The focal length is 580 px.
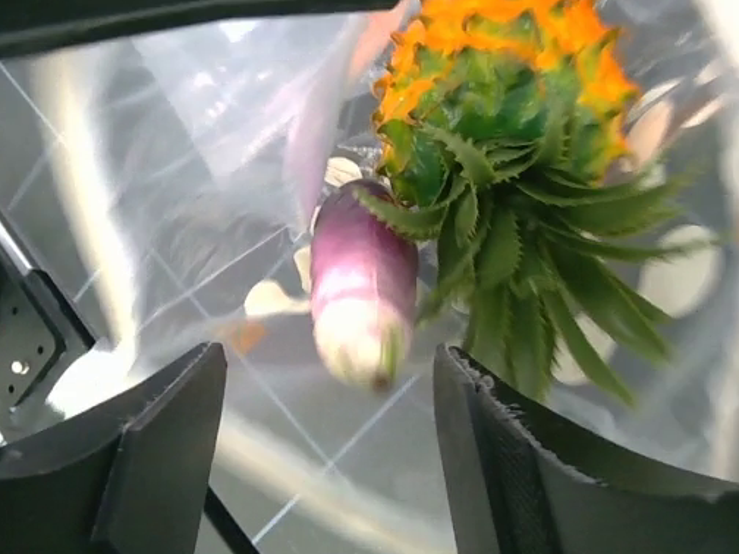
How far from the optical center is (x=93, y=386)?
380mm

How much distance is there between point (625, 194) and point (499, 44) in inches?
2.59

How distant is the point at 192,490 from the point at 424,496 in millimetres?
204

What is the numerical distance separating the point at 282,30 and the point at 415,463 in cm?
26.8

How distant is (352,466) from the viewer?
1.028 ft

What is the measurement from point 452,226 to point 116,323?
0.906ft

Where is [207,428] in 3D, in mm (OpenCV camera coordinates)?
(-38, 35, 131)

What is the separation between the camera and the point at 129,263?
0.380 metres

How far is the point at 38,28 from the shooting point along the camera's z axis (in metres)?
0.068

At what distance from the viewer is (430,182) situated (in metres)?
0.212

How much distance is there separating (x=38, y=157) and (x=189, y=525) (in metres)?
0.398

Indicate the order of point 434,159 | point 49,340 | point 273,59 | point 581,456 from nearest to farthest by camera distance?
point 581,456
point 434,159
point 273,59
point 49,340

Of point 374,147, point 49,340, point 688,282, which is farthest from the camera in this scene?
point 49,340

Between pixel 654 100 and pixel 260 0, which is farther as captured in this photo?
pixel 654 100

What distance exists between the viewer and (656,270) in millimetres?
272

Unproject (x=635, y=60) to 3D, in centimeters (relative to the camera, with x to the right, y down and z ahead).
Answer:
(12.7, -10.4, 28.3)

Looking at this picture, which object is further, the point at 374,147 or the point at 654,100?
the point at 374,147

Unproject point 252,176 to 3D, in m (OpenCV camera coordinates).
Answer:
(-0.072, -0.062, 0.351)

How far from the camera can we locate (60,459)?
0.230 feet

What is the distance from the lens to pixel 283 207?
0.343 metres

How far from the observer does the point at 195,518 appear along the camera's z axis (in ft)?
0.392

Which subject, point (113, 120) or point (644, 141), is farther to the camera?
point (113, 120)

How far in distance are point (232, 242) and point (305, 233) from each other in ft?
0.167
